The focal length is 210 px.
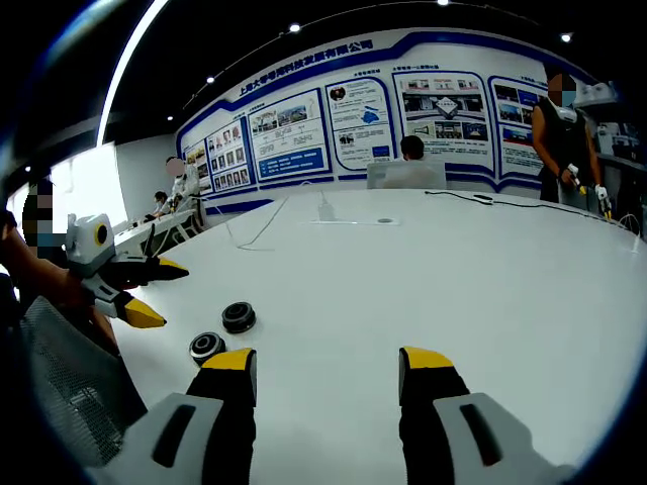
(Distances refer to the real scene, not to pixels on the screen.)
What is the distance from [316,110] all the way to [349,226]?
220.3 cm

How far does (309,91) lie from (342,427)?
2760 millimetres

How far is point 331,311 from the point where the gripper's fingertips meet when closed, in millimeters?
128

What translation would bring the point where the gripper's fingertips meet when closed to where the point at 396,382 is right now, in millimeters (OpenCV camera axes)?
(54, 49, 23)

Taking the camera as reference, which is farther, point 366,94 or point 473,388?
point 366,94

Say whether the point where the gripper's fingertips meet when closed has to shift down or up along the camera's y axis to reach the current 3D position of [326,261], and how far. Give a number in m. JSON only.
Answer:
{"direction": "up", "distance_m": 0.042}

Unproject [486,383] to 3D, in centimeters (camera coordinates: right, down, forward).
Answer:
(13.5, 11.3, 11.6)

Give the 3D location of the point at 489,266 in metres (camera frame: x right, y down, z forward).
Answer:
(0.265, 0.026, 0.276)

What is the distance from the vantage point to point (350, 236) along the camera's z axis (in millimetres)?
485

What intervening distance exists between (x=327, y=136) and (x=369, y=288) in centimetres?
235.3

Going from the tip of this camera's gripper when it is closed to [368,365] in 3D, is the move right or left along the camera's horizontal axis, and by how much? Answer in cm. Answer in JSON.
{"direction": "right", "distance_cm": 3.3}

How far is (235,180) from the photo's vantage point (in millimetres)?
3065

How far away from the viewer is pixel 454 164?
177.3cm

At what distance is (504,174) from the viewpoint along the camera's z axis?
5.046 ft

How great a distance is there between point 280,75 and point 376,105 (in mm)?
1341

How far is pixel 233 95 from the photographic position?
2.371 meters

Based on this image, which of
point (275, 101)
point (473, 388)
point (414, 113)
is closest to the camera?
point (473, 388)

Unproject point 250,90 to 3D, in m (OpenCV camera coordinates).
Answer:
(-1.097, -2.261, 2.253)

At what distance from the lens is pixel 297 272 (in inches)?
14.21

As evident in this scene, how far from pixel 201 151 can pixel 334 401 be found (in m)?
4.184

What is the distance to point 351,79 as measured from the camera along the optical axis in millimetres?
1769

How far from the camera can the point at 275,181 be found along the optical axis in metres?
2.777

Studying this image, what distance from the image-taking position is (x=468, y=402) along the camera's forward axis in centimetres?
4.9

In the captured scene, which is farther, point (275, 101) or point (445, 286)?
point (275, 101)

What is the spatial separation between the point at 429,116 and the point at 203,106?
356.5 centimetres

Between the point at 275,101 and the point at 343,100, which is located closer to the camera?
the point at 343,100

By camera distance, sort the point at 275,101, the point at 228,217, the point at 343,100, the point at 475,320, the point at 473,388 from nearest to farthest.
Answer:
the point at 473,388
the point at 475,320
the point at 343,100
the point at 275,101
the point at 228,217
